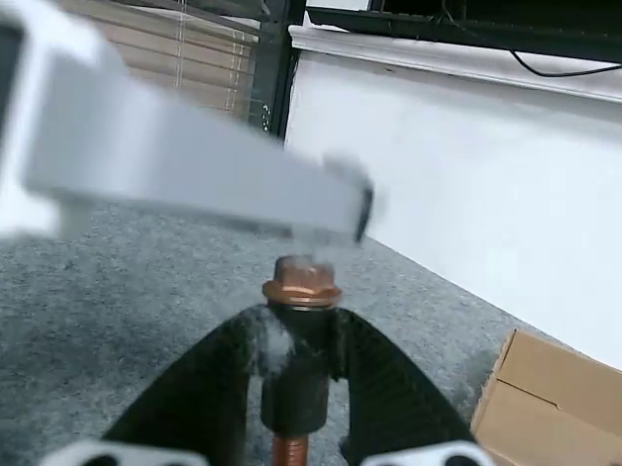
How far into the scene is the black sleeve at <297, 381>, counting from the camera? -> 0.117 metres
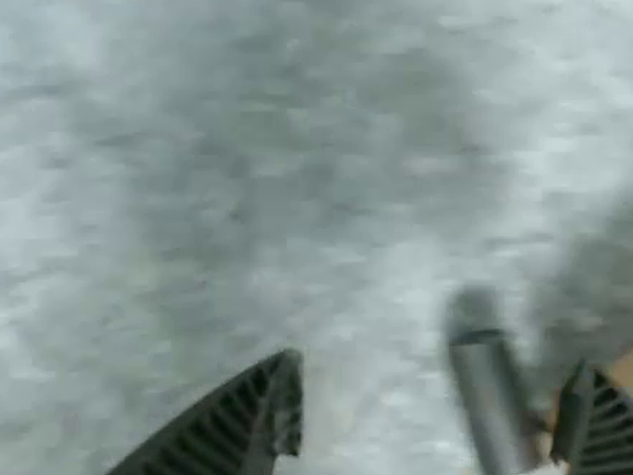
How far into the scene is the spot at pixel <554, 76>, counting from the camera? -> 0.178 metres
